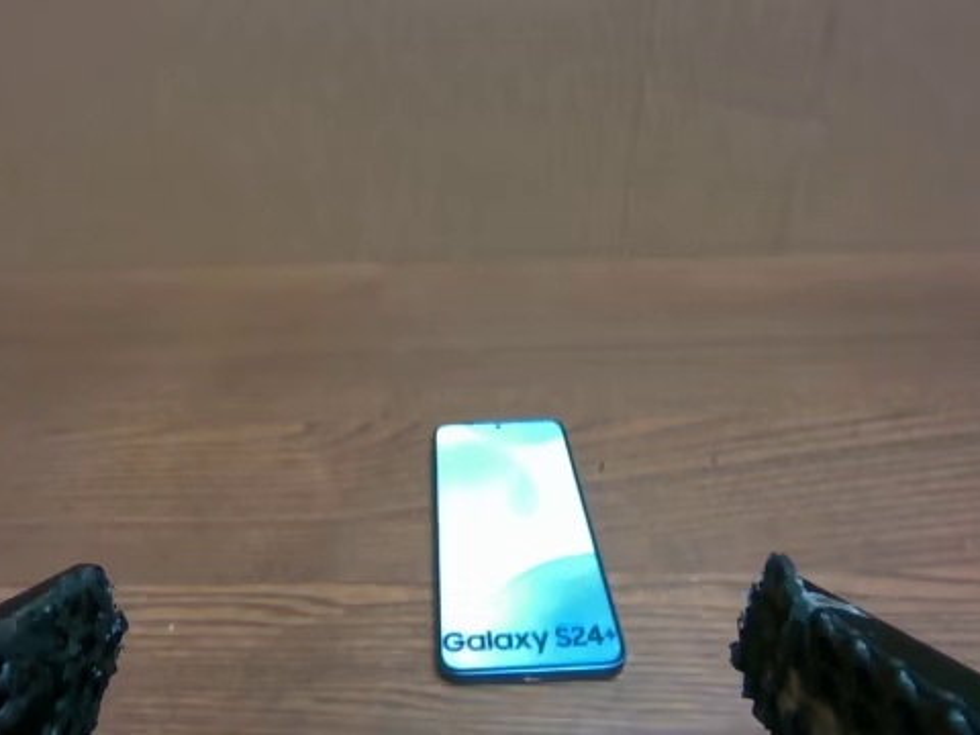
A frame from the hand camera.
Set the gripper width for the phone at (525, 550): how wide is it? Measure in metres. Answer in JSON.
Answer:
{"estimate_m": 0.075}
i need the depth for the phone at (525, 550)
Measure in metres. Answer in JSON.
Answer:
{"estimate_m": 0.305}
